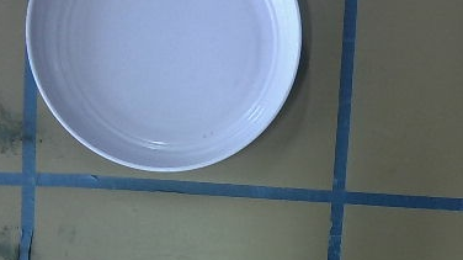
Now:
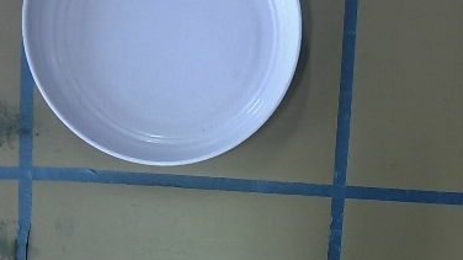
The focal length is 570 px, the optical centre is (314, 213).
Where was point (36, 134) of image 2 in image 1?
[39, 141]
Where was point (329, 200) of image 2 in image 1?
[329, 205]
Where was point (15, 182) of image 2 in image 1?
[18, 188]
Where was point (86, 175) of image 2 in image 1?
[89, 181]
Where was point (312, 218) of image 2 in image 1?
[311, 224]
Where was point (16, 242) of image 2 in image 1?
[19, 247]
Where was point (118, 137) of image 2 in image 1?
[120, 143]
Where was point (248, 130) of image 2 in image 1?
[248, 136]
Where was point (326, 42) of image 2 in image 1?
[326, 50]
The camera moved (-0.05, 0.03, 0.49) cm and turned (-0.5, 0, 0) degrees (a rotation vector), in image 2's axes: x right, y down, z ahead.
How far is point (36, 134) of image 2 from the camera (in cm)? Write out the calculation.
Match in image 1: (39, 141)
Lens distortion: small
With the camera's turn undone = (39, 141) rotated by (0.5, 0, 0) degrees = (39, 136)
Parallax in x = 39 − 36 = 3 px, too small to triangulate
Depth by eye ≈ 43.1 cm
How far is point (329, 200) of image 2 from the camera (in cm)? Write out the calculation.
Match in image 1: (329, 205)
Lens distortion: small
With the camera's turn undone = (329, 205) rotated by (0.5, 0, 0) degrees = (329, 200)
Parallax in x = 329 − 329 = 0 px, too small to triangulate
Depth by eye ≈ 44.1 cm
